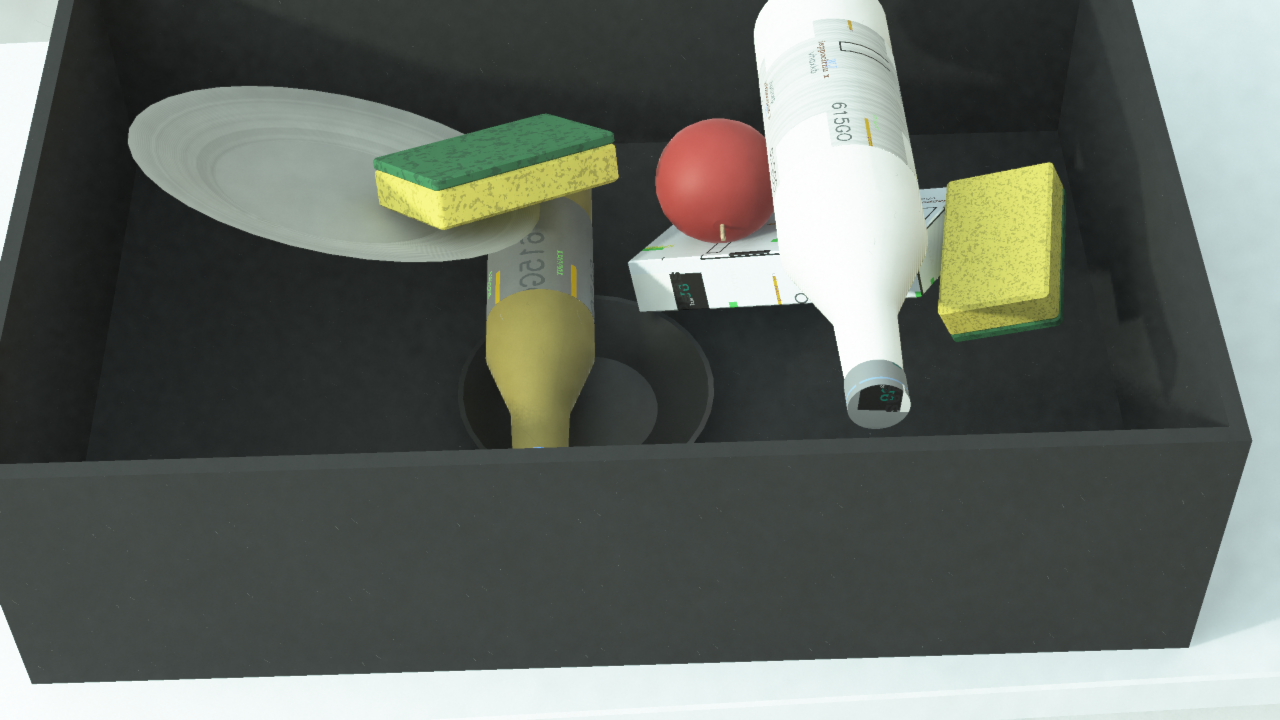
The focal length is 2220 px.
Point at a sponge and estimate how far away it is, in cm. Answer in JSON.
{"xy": [1003, 253], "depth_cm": 117.6}
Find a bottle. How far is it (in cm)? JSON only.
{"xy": [543, 321], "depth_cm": 119.8}
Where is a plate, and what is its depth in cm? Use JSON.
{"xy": [304, 171], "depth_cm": 123.8}
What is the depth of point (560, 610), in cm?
111.3
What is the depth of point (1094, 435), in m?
1.031
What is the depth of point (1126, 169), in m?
1.225
